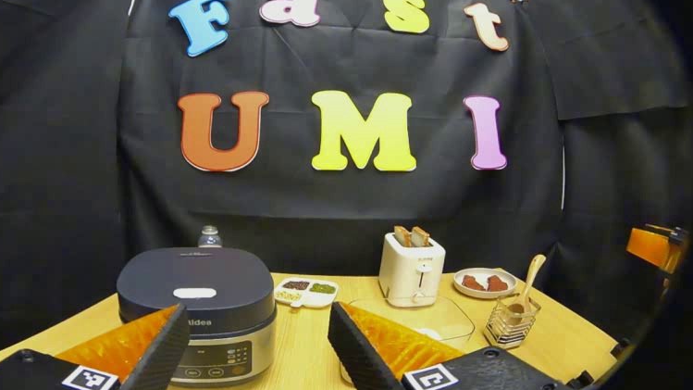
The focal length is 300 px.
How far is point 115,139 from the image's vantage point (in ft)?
2.638

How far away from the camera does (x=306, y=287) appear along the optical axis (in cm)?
71.5

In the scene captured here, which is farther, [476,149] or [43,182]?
[476,149]

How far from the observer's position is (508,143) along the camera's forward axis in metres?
1.016

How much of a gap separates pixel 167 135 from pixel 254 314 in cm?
87.6

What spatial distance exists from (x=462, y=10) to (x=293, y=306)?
4.685ft

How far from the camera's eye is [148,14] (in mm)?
828

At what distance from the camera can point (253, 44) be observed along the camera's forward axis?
0.917 metres

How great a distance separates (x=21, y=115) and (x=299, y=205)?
97.7 centimetres

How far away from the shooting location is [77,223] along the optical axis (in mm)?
649

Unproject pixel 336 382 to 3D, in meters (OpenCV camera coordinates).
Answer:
(0.008, 0.318, 0.361)

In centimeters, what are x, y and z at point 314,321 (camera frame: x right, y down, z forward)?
(-5.2, 29.7, 55.6)

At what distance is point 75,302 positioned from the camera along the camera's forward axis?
60.7 cm

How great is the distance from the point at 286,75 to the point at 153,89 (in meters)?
0.515

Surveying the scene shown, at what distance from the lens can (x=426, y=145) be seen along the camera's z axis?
997 mm

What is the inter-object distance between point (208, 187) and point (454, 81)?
1.010 meters

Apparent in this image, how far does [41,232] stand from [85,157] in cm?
33.7

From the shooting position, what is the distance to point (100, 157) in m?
0.744

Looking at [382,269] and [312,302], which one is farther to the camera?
[382,269]

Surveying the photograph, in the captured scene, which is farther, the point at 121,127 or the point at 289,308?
the point at 121,127

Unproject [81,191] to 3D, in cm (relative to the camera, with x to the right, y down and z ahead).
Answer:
(-84.8, 0.1, 67.2)
